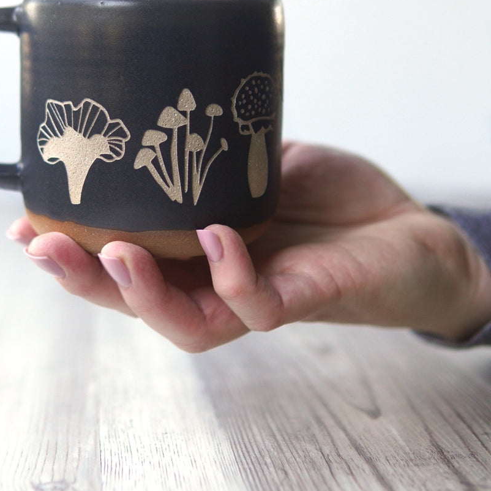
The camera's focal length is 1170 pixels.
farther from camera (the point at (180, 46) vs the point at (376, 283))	The point at (376, 283).
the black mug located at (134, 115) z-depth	37.4 cm.
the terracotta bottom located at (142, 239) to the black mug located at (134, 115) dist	4.2 cm.
